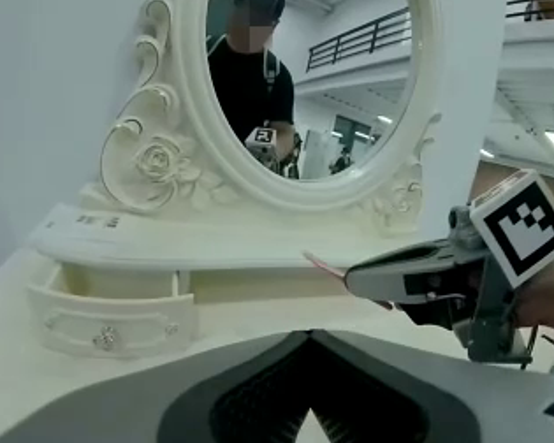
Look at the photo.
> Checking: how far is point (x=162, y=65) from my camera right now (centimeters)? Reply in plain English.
Relative to the camera, point (x=162, y=65) sits at a depth of 33.3 centimeters.
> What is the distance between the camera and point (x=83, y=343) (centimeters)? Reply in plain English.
Measured from the camera, point (x=83, y=343) is 22.9 centimeters away.
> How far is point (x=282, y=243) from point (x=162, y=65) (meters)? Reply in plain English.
Taking depth into account, point (x=282, y=243) and point (x=162, y=65) are 0.331 meters apart.
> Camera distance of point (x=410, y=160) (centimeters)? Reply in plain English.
Point (x=410, y=160) appears at a camera distance of 54.7 centimeters.
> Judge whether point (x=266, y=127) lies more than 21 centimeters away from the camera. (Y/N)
Y
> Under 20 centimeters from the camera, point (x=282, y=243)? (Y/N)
N
